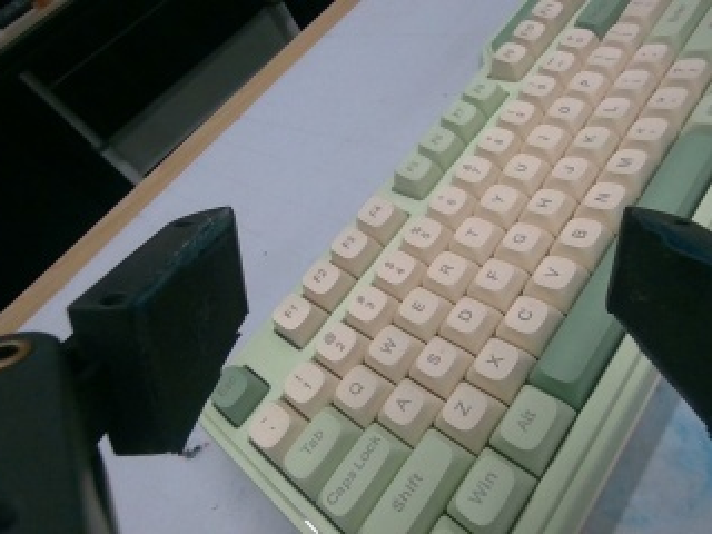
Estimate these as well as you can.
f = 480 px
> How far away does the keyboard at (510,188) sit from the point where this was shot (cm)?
19.8
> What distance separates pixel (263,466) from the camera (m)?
0.176
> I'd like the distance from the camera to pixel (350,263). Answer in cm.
20.6
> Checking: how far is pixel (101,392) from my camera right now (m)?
0.073
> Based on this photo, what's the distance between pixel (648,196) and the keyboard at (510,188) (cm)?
5.3
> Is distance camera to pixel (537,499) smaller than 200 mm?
yes
